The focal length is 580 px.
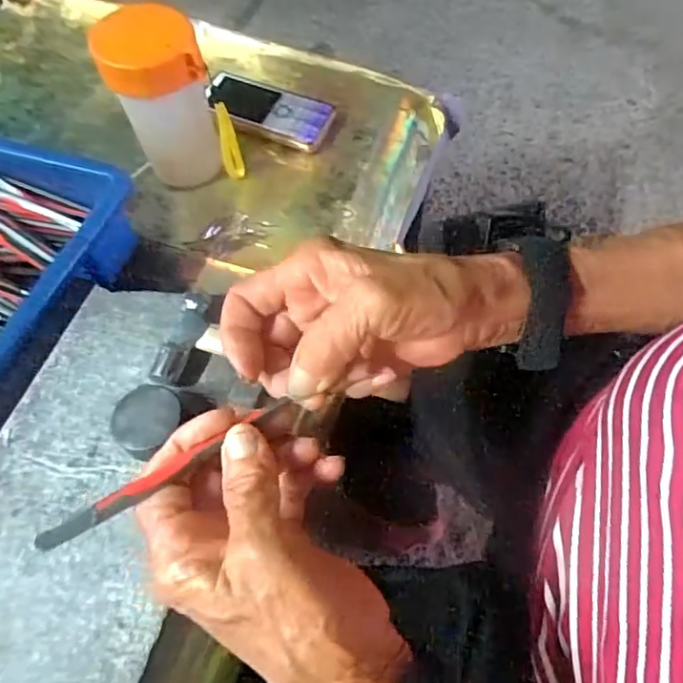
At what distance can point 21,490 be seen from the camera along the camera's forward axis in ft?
1.095

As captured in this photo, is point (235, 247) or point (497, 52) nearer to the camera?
point (235, 247)

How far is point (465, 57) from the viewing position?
4.522ft

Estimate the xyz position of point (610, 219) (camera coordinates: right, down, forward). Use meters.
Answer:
(0.545, -0.248, 1.131)

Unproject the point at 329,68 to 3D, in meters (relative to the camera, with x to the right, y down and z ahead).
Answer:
(-0.012, -0.273, 0.561)

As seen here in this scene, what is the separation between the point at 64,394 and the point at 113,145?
0.282 metres

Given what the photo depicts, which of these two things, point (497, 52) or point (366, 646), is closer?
point (366, 646)

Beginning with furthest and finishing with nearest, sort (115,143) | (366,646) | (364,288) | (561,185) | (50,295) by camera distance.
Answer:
(561,185), (115,143), (50,295), (364,288), (366,646)

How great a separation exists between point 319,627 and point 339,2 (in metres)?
1.599

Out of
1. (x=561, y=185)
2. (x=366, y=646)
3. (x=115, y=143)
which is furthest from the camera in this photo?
(x=561, y=185)

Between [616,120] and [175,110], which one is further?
[616,120]

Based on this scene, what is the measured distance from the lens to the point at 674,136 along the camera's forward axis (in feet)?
4.102

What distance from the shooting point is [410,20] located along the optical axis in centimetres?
147.1

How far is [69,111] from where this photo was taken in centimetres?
54.6

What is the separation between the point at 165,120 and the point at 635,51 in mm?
1393

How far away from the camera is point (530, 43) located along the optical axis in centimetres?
140.7

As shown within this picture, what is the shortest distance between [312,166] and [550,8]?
4.435ft

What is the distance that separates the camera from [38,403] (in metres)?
0.357

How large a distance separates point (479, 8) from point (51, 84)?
1306 mm

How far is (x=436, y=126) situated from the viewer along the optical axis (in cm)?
55.5

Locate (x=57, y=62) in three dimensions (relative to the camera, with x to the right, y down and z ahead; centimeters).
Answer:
(-27.9, -27.6, 57.3)

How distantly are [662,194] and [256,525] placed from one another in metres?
1.254

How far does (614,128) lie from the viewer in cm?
126.2
